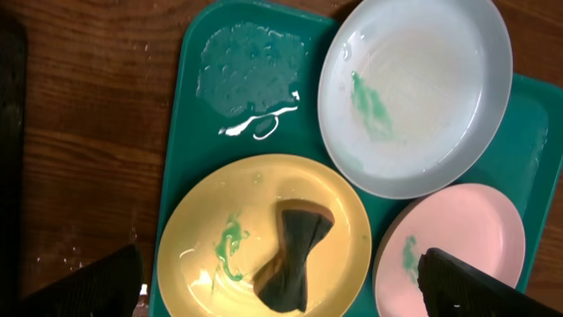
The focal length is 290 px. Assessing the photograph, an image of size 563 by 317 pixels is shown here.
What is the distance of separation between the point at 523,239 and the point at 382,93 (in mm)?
235

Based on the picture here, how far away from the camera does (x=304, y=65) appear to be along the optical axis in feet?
0.801

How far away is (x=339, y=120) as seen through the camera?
247mm

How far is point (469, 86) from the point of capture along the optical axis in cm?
27.2

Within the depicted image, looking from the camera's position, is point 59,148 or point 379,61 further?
point 379,61

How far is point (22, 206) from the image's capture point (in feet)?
0.699

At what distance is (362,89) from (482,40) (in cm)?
11.7

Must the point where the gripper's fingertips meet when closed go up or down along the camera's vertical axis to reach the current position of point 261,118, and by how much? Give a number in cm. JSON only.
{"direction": "up", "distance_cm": 6.9}

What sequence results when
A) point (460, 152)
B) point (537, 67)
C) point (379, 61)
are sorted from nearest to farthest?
point (379, 61), point (460, 152), point (537, 67)

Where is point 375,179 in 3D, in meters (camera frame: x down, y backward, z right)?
(0.018, -0.268, 0.087)

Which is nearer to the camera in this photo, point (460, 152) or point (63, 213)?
point (63, 213)

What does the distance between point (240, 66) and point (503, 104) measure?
0.798 ft

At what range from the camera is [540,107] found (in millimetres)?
315

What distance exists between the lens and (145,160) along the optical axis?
0.751 feet

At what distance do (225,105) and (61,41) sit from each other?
123 mm

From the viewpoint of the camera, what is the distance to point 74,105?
0.211m

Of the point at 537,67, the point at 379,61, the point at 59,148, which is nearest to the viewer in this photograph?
the point at 59,148

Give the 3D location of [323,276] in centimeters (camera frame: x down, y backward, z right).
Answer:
(11.5, -28.1, 4.0)

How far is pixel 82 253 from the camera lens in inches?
9.00

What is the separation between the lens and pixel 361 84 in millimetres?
247

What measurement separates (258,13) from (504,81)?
22.9 cm

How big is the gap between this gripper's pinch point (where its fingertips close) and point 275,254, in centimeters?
17.9

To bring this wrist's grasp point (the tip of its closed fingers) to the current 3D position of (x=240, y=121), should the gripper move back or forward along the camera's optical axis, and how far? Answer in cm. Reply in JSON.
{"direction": "forward", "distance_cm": 14.4}

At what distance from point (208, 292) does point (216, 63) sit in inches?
7.81

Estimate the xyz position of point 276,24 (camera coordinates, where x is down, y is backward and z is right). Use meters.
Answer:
(-0.110, -0.231, -0.005)

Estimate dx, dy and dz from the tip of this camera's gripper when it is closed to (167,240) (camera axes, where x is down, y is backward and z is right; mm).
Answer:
(31, -131, -90)

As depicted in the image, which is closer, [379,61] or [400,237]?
[379,61]
